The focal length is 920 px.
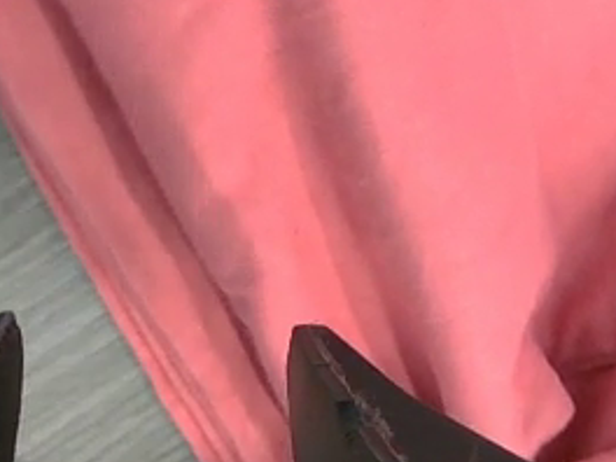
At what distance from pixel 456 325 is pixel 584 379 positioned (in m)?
0.05

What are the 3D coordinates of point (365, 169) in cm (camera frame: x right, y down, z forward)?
(1.0, -1.2, 17.6)

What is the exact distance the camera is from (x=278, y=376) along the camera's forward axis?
0.19 m

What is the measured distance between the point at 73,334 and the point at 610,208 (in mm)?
123

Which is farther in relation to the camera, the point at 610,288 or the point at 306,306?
the point at 610,288

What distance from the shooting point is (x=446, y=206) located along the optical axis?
18.6cm

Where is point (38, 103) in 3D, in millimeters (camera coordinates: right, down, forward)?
(-50, -24, 165)

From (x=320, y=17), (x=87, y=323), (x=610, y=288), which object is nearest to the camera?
(x=320, y=17)

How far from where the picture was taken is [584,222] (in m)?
0.22

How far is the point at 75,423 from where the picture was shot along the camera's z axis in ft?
0.66

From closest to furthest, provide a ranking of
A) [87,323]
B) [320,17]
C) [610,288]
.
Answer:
[320,17] → [87,323] → [610,288]

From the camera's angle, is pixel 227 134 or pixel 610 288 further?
pixel 610 288

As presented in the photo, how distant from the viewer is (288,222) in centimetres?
17.7

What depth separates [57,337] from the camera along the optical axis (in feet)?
0.62

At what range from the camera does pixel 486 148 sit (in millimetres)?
192

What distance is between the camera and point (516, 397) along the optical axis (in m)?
0.21

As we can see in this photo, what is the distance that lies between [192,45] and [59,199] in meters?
0.04

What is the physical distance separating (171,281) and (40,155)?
0.04 metres

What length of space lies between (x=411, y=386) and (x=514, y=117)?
60mm

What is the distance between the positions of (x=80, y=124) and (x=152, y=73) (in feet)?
0.07

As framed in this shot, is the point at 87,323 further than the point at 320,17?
Yes

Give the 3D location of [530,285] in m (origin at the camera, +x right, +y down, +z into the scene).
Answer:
(0.048, 0.012, 0.210)

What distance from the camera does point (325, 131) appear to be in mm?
173
